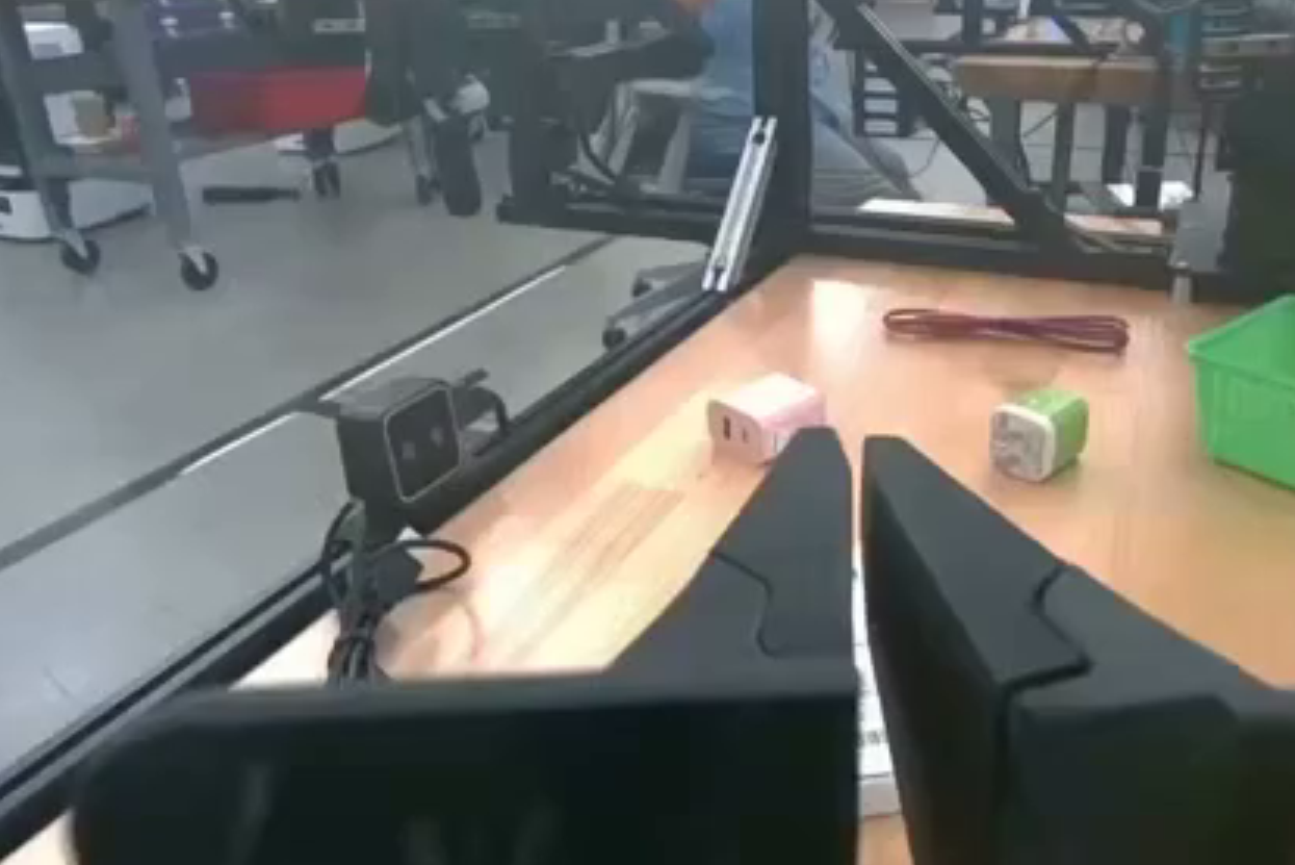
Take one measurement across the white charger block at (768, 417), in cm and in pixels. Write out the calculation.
Physical size ≈ 5.7 cm
Endpoints: (712, 441), (819, 397)
Apparent size = √((819 - 712)² + (441 - 397)²) = 116 px
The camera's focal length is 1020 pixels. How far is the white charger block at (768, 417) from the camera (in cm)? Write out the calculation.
Depth = focal length · physical size / apparent size = 1020 · 5.7 / 116 = 50.1 cm
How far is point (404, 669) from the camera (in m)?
0.356
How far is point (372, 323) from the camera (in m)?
3.028
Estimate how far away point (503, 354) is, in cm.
285.6
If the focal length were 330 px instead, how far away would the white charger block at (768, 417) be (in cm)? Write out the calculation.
Depth = focal length · physical size / apparent size = 330 · 5.7 / 116 = 16.2 cm
